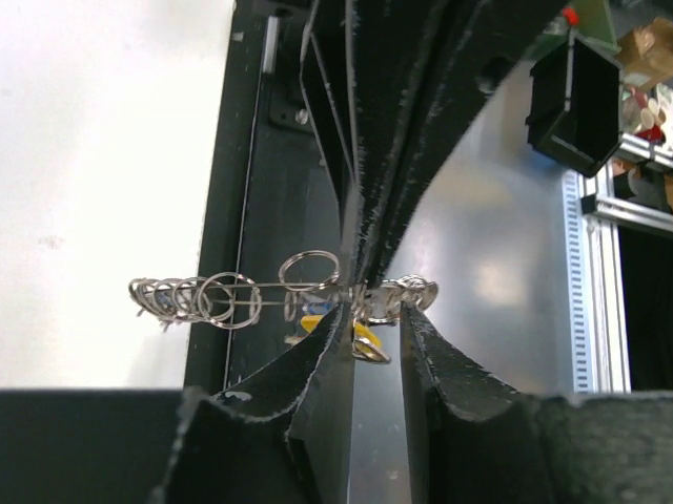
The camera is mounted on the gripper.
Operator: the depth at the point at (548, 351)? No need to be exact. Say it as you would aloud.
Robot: twenty-three inches
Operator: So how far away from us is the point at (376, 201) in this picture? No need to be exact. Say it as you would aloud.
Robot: five inches
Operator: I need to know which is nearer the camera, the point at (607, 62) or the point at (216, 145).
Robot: the point at (216, 145)
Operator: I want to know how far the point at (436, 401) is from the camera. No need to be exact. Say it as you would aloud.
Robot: three inches
